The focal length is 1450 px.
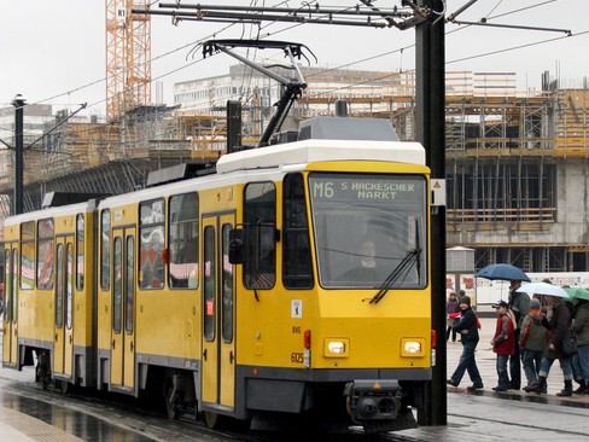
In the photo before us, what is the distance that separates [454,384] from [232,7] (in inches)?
312

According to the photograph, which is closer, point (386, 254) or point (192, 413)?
point (386, 254)

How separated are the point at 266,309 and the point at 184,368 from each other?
285cm

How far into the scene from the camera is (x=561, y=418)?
64.8ft

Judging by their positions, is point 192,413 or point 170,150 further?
point 170,150

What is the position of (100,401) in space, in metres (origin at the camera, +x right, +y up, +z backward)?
(-3.17, -2.95, -23.70)

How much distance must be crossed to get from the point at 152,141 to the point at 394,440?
6393cm

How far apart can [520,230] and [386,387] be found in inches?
2404

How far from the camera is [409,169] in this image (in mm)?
16141

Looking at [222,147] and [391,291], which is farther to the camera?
[222,147]

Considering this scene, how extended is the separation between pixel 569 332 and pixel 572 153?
5312cm

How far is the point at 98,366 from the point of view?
22446 mm

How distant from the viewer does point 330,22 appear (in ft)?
69.6

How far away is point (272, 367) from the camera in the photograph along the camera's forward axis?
15.7 m

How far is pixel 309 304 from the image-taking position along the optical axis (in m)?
15.4

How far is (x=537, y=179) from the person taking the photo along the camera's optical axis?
76646mm

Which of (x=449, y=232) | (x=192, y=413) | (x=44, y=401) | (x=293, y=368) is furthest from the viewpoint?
(x=449, y=232)

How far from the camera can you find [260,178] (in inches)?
632

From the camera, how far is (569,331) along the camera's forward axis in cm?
2327

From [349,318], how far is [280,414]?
6.99 ft

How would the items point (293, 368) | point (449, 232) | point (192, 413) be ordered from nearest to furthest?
1. point (293, 368)
2. point (192, 413)
3. point (449, 232)

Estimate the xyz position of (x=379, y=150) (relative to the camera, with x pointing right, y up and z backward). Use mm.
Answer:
(943, 782, -16068)

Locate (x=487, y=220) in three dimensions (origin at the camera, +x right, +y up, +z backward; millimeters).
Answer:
(10135, 31, -76261)
